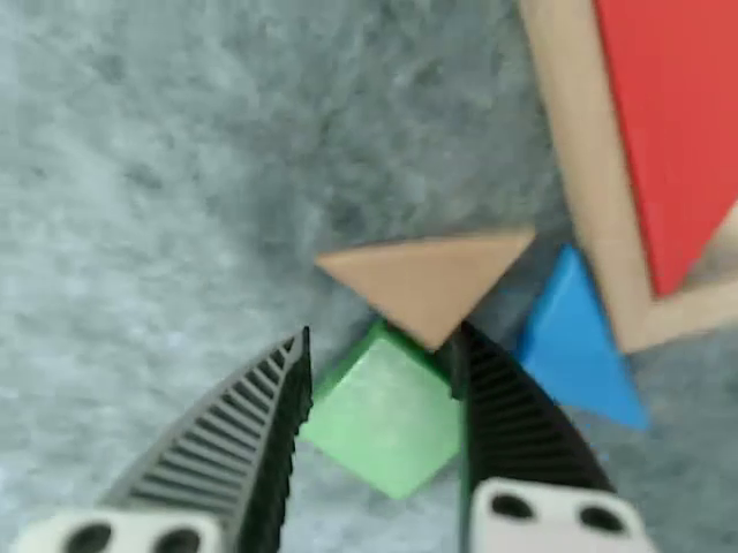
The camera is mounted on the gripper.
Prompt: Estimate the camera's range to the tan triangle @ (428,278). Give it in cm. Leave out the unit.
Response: 11.2

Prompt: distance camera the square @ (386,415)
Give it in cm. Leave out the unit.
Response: 12.3

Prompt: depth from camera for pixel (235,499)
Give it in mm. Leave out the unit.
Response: 78

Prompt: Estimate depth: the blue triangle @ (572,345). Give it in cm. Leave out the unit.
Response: 11.7

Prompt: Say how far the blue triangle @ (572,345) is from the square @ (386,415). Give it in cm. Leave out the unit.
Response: 4.5

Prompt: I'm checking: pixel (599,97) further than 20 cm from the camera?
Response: No.

